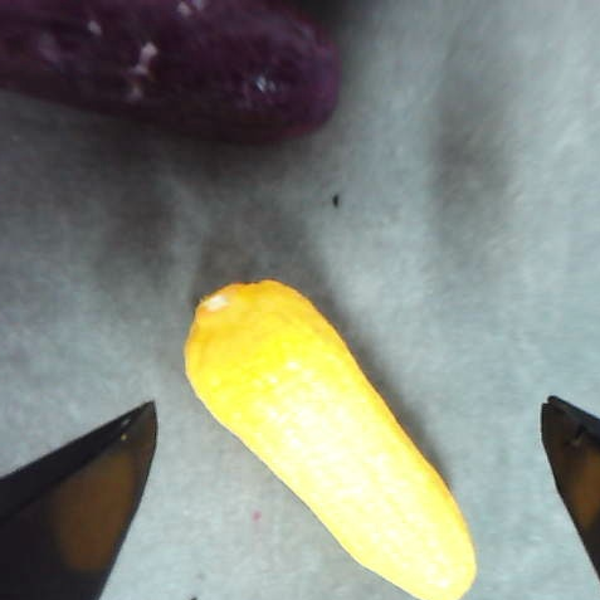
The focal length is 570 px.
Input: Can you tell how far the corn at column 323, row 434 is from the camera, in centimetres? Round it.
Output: 16
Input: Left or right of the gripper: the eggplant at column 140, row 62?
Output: left
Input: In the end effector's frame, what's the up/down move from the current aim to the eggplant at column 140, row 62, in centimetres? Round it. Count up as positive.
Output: 8
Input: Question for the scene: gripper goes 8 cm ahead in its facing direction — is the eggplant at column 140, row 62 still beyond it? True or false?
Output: false
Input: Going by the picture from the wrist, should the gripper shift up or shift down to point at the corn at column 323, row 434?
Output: down
